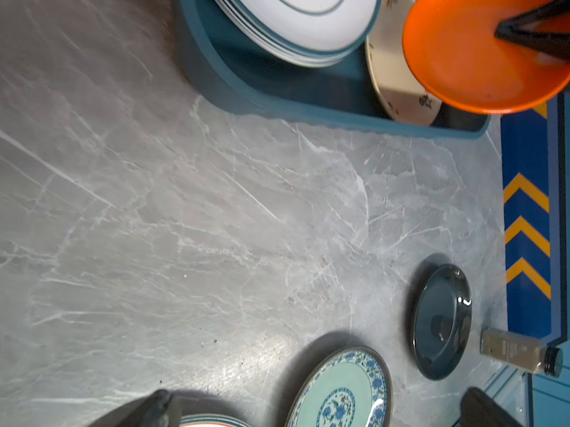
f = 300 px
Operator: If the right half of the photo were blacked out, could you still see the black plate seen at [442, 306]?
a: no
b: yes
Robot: a
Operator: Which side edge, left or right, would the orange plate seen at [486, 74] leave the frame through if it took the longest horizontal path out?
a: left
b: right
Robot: a
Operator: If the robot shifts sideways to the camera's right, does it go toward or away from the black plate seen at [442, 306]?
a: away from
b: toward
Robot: b
